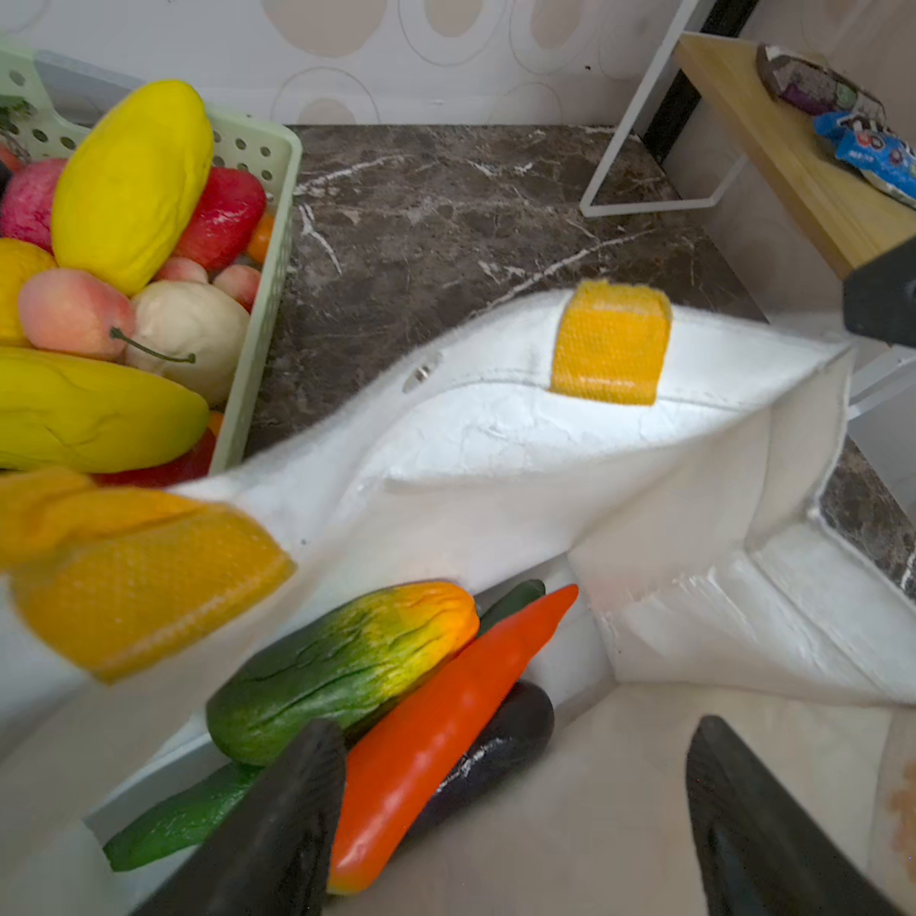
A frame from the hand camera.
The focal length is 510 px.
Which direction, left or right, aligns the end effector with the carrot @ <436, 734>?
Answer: Left, I think.
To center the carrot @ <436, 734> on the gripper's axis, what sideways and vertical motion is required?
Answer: Move the gripper 0.032 metres left and 0.115 metres down.
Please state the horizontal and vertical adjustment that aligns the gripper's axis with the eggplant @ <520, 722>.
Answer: You'd move 0.006 metres right and 0.148 metres down.
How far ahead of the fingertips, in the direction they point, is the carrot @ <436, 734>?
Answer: 0.090 metres ahead.
